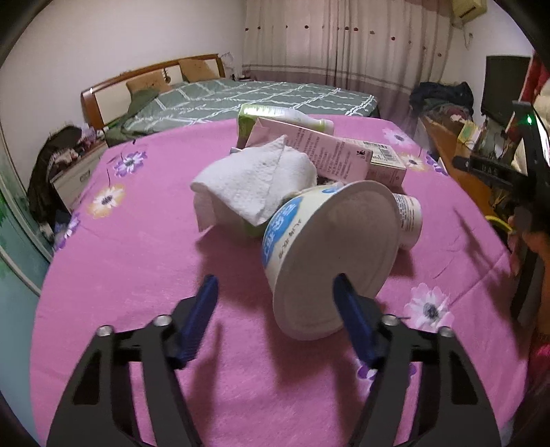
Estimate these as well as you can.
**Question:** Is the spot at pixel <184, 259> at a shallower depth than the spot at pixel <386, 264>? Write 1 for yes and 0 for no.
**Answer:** 0

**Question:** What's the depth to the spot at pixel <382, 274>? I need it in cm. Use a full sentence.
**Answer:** The scene depth at the spot at pixel <382, 274> is 12.4 cm.

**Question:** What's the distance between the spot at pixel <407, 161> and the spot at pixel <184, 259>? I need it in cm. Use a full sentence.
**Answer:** Measured in 3D, the distance from the spot at pixel <407, 161> to the spot at pixel <184, 259> is 35.7 cm.

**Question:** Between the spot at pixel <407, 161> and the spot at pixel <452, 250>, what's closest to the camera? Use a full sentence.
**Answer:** Checking the spot at pixel <407, 161> against the spot at pixel <452, 250>, the one with less depth is the spot at pixel <452, 250>.

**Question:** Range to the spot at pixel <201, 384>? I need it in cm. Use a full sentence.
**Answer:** The picture puts the spot at pixel <201, 384> at a depth of 9.8 cm.

